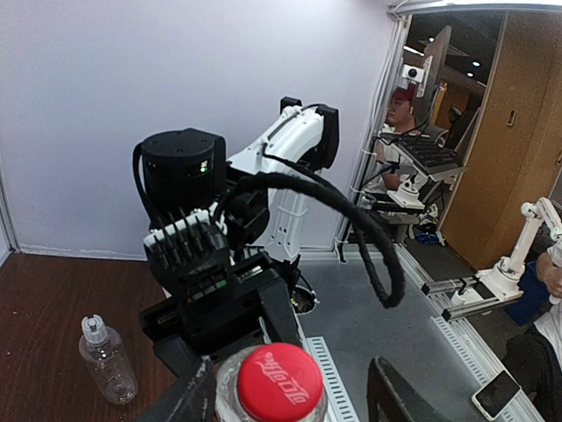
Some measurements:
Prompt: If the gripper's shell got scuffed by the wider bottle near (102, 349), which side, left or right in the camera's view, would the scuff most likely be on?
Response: left

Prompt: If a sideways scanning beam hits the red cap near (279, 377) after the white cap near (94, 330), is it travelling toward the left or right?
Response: right

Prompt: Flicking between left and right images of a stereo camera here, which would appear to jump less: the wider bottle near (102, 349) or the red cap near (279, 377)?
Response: the wider bottle

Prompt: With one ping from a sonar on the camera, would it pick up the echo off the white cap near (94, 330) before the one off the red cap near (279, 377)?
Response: no

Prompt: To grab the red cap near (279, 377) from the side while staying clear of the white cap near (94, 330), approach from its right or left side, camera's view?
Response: right

